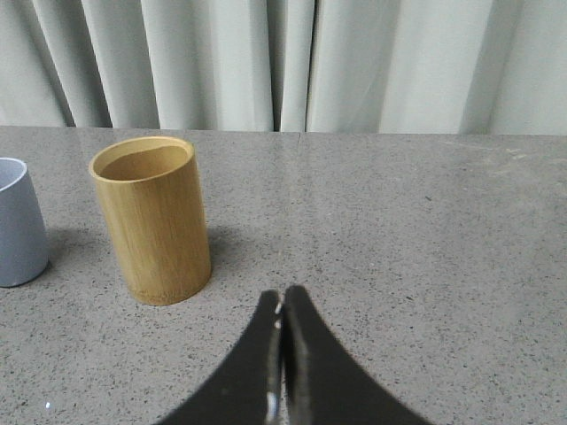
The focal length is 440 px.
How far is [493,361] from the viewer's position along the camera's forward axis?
0.33 metres

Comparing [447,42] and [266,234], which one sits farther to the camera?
[447,42]

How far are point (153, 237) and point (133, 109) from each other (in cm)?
45.2

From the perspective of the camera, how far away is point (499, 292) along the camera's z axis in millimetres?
391

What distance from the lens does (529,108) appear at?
0.67 metres

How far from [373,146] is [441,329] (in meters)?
0.34

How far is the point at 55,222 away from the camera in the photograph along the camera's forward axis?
502 mm

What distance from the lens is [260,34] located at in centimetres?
62.9

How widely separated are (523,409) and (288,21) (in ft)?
1.73

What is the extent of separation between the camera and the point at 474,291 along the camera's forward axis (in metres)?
0.39

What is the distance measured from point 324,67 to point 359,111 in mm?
96

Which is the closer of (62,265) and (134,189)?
(134,189)

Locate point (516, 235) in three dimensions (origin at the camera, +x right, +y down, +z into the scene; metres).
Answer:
(0.246, 0.034, 0.459)

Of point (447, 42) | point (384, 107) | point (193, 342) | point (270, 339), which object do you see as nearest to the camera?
point (270, 339)

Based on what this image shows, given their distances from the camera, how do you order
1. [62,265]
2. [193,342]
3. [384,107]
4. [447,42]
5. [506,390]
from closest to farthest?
[506,390], [193,342], [62,265], [447,42], [384,107]

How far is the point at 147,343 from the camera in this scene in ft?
1.16

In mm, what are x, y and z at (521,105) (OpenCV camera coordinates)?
(367, -147, 671)

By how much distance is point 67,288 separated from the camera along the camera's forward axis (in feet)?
1.34

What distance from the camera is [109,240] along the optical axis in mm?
470

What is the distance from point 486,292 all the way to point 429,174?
0.21 m

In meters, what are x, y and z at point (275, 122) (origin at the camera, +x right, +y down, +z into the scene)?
(-0.008, -0.131, 0.717)

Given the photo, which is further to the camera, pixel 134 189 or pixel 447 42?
pixel 447 42

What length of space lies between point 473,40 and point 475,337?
1.404 feet
